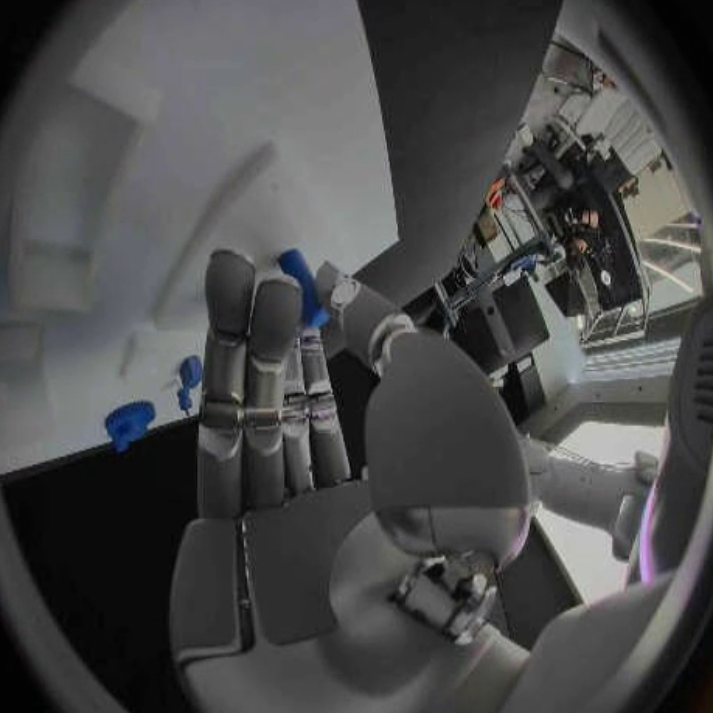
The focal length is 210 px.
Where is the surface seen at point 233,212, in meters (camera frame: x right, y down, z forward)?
(-0.058, -0.056, 0.080)

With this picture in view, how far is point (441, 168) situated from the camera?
0.140 metres

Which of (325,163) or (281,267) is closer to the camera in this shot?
(325,163)

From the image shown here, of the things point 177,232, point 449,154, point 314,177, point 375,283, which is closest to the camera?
point 177,232

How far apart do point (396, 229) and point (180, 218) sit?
7.03 inches

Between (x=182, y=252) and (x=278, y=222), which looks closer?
(x=182, y=252)

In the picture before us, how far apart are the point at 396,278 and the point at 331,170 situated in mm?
251

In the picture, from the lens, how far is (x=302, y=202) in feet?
0.335

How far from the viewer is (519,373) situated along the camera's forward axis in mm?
2419

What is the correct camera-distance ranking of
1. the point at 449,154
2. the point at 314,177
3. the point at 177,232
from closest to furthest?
the point at 177,232 → the point at 314,177 → the point at 449,154

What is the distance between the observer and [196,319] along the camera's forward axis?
0.121 metres

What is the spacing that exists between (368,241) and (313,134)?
11.4cm

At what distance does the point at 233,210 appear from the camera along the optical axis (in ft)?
0.260

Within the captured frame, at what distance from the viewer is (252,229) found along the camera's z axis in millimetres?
96

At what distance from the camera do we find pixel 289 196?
0.308ft

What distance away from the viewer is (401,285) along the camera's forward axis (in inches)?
14.86

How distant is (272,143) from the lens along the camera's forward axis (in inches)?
2.57

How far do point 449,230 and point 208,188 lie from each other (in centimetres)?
29.3

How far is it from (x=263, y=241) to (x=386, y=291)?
0.900 feet

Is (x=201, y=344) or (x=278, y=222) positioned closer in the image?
(x=278, y=222)

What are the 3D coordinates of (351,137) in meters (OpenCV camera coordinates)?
(-0.002, -0.088, 0.083)

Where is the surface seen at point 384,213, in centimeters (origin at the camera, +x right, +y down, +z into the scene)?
(2.3, -9.4, 15.5)

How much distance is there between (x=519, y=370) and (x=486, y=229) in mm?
2362
